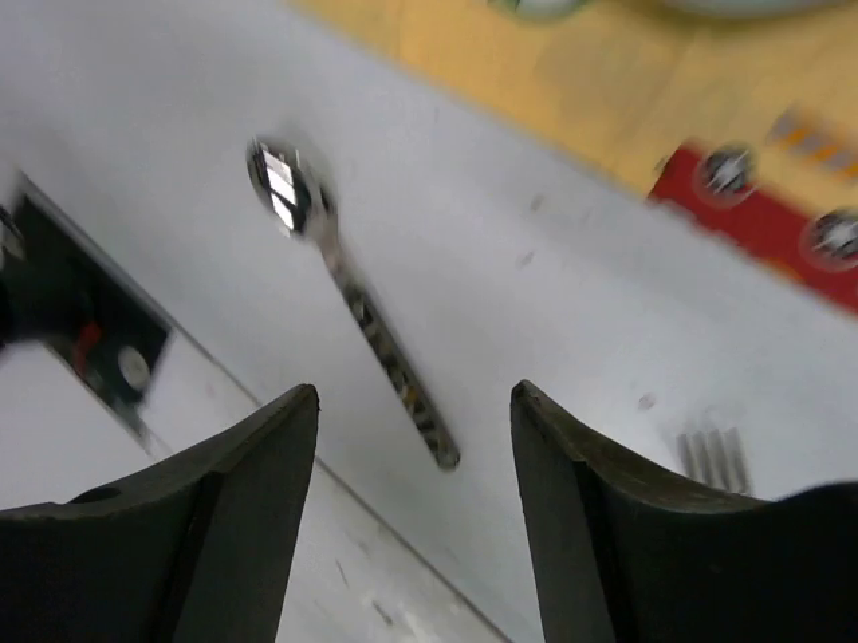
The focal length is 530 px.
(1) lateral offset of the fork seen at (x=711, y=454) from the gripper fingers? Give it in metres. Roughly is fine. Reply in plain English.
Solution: In the left-right direction, the fork seen at (x=711, y=454) is displaced from the claw by 0.13m right.
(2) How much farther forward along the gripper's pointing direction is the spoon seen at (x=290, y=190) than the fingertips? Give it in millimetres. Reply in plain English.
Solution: The approach depth from the fingertips to the spoon seen at (x=290, y=190) is about 165mm.
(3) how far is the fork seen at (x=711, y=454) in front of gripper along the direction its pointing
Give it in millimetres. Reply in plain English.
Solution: The approach-axis offset between the TCP and the fork seen at (x=711, y=454) is 27mm.
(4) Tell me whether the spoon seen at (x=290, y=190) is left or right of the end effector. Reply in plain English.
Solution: The lateral correction needed for the spoon seen at (x=290, y=190) is to the left.
